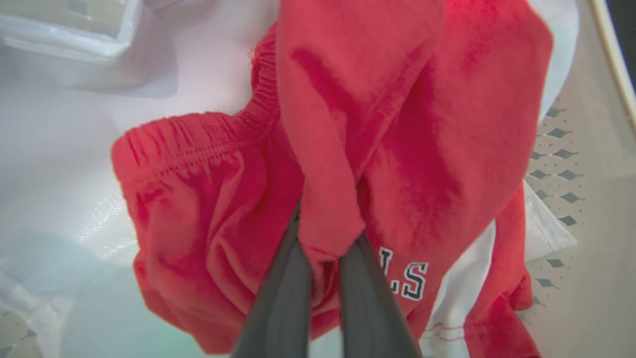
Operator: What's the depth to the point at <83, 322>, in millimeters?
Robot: 105 millimeters
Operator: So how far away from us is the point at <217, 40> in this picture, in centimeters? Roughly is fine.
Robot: 11 centimeters
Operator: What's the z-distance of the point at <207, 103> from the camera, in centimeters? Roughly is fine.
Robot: 13 centimeters
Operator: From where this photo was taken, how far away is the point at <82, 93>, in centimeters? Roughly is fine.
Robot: 9 centimeters
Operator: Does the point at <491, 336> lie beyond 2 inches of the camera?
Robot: yes
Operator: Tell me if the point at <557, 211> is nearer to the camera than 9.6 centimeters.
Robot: no
